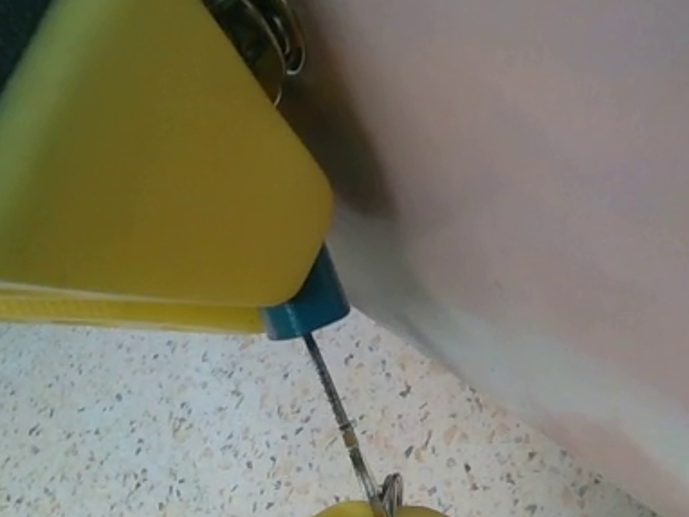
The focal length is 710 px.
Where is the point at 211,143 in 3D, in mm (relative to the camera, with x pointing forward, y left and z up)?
(70, 13, 11)

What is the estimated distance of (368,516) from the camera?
0.09 m

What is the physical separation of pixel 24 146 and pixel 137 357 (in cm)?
22.1

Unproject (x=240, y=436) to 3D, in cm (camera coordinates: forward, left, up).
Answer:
(21.5, 3.1, -5.4)

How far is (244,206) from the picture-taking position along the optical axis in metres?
0.08

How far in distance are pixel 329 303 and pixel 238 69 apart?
33mm

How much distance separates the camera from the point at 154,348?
0.27 meters

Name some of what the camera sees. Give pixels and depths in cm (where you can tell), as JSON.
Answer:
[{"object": "tin", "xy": [664, 168]}, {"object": "padlock", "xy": [305, 312], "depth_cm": 8.9}, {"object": "key", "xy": [339, 411]}]

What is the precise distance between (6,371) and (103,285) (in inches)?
11.27

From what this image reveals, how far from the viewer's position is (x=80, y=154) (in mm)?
60

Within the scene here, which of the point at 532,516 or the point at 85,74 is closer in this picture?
the point at 85,74

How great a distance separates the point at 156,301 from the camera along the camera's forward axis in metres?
0.07

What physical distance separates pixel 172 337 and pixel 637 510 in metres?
0.17

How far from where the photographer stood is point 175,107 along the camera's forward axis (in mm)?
66

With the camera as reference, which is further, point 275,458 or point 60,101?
point 275,458

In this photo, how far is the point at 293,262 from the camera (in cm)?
8.5

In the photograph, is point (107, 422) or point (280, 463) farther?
point (107, 422)

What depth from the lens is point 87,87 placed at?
59 mm
